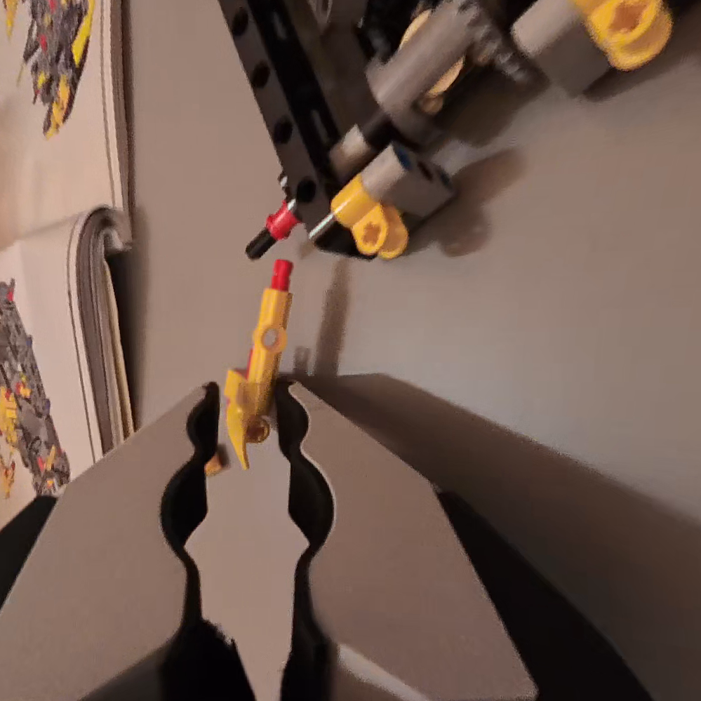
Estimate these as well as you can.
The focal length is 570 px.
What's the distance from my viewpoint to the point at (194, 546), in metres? 0.18 m
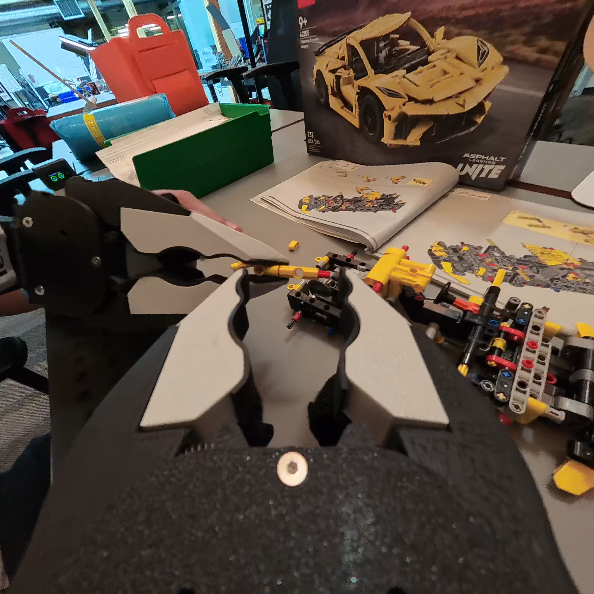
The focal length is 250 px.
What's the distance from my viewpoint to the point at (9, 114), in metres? 2.09 m
